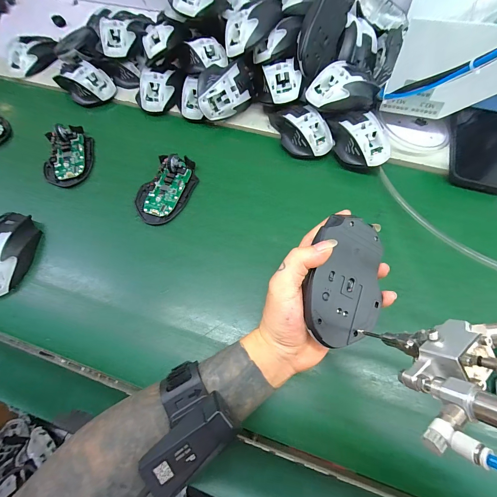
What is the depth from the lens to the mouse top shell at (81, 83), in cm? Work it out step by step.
Edge pixels: (64, 63), (104, 103)
True size across the view ≈ 10.2 cm
Size in the image = √((104 − 64)² + (103 − 63)²) = 57 px
Focal length ≈ 280 px
Depth = focal length × true size / size in the image = 280 × 10.2 / 57 = 50.1 cm
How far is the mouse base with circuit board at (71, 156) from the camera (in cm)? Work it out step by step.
Edge pixels: (68, 125), (68, 188)
True size across the view ≈ 9.9 cm
Size in the image = 188 − 125 = 63 px
Depth = focal length × true size / size in the image = 280 × 9.9 / 63 = 44.0 cm
